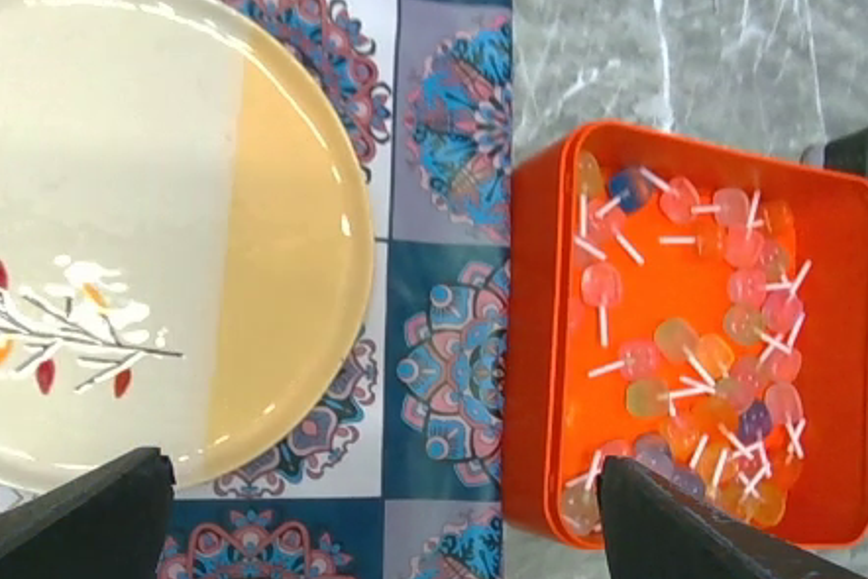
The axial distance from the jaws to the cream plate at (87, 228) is 15.3 cm.
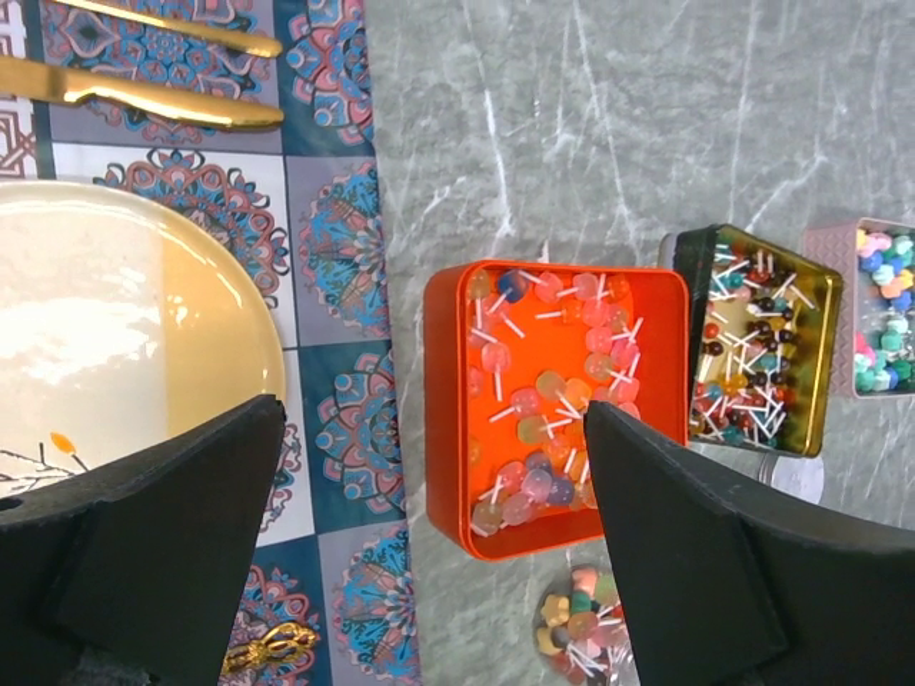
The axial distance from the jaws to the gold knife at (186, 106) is 21.3 cm.
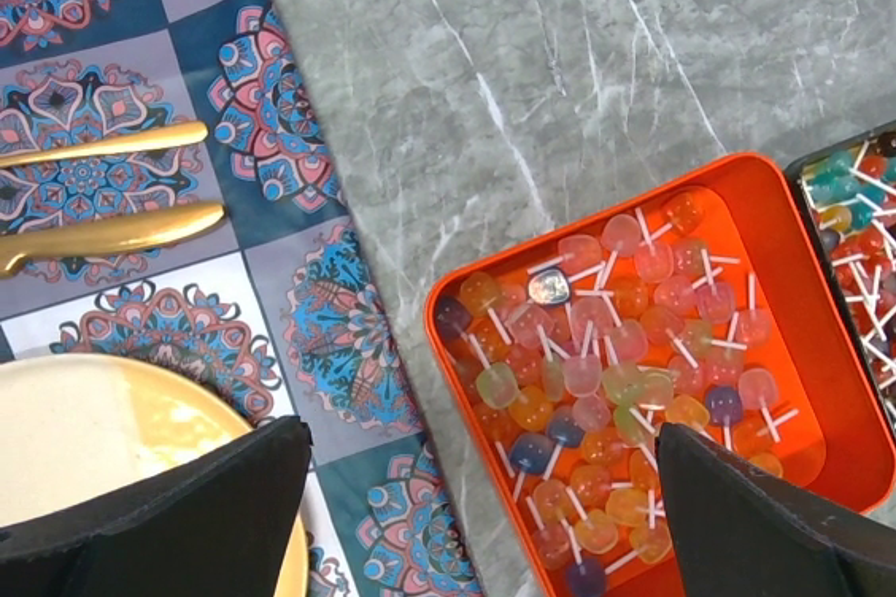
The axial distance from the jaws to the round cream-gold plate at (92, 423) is 7.9 cm.
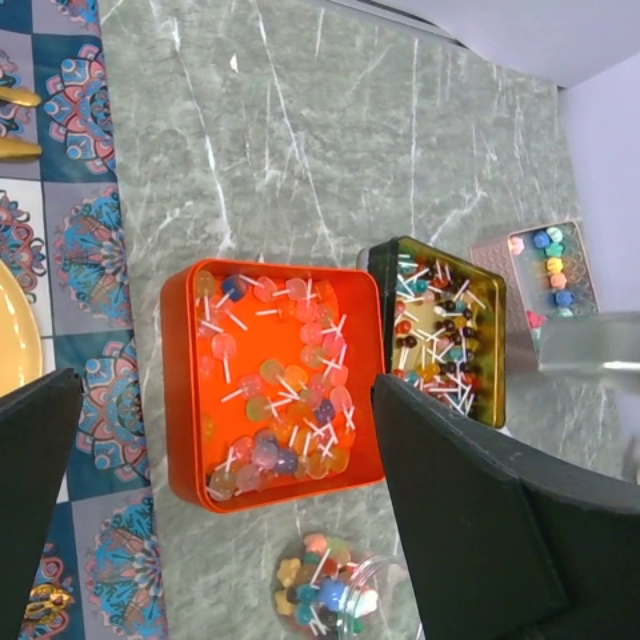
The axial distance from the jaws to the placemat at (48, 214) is 22.2 cm.
